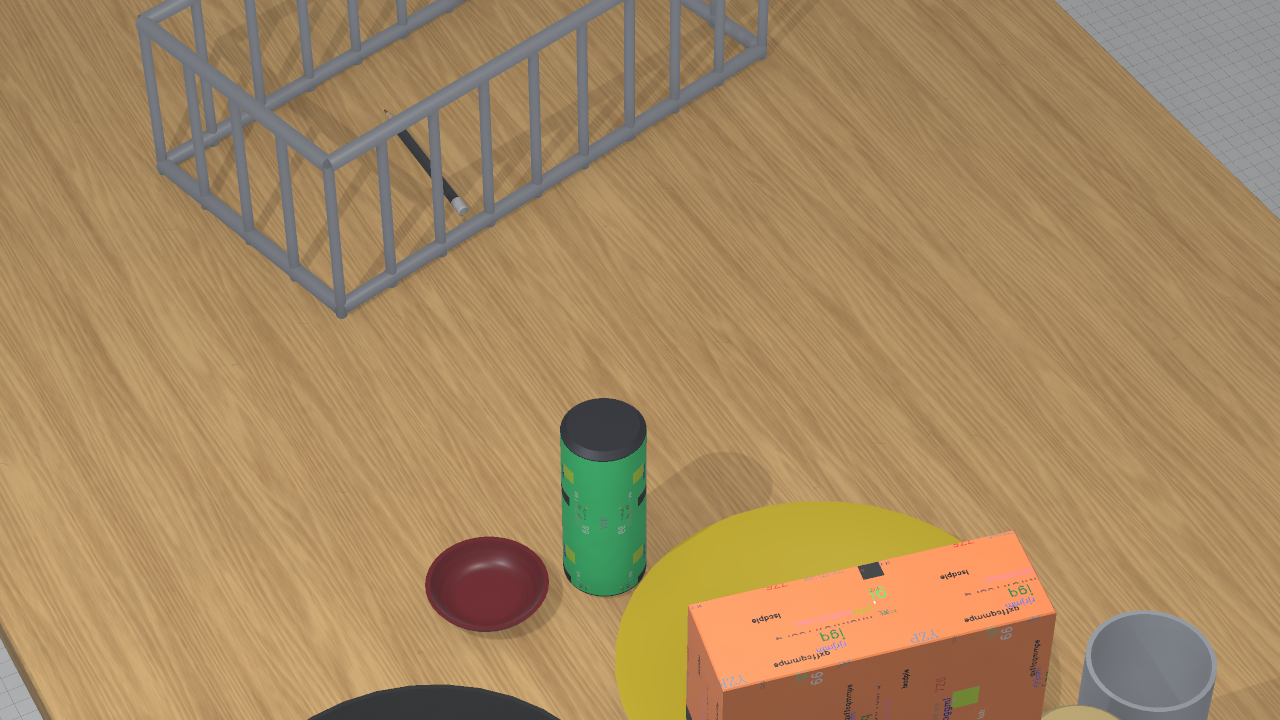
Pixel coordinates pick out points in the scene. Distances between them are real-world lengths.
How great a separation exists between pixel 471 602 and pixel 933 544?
0.974 feet

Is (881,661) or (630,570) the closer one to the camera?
(881,661)

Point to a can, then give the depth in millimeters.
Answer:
[604, 496], 1904 millimeters

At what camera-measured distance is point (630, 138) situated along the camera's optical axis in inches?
89.87

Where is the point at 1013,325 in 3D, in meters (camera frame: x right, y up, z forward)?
(0.258, 0.024, 2.149)

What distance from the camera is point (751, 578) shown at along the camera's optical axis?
1.98 metres

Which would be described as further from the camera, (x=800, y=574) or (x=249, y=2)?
(x=249, y=2)

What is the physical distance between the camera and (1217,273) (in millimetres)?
2186

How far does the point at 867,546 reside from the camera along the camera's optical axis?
6.534ft

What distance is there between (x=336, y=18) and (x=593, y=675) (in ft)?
2.22

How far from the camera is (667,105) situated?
7.525 ft

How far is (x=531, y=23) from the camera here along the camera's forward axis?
7.810 feet

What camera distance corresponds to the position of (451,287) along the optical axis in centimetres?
217.5

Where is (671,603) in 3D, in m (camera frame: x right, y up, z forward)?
(0.020, -0.153, 1.956)

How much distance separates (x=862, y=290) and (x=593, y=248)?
19.3 centimetres

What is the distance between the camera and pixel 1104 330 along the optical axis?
2.15m

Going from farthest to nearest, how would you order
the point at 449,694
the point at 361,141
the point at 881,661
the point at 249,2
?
the point at 249,2 → the point at 361,141 → the point at 449,694 → the point at 881,661

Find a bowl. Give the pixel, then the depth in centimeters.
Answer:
(487,584), 197.8 centimeters

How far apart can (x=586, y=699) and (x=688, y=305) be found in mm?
354
